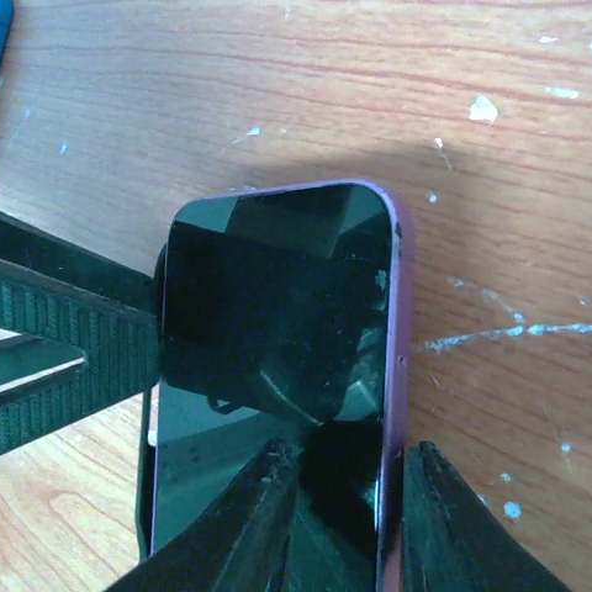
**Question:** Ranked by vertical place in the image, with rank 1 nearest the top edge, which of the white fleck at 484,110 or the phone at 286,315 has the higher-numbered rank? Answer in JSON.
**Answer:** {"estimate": "the phone"}

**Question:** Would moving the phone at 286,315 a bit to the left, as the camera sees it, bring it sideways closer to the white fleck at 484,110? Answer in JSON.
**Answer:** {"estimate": "no"}

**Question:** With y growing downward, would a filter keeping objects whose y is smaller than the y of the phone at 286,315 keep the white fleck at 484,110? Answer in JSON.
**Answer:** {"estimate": "yes"}

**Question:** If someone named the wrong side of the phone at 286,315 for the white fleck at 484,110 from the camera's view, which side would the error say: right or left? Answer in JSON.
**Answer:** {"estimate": "left"}

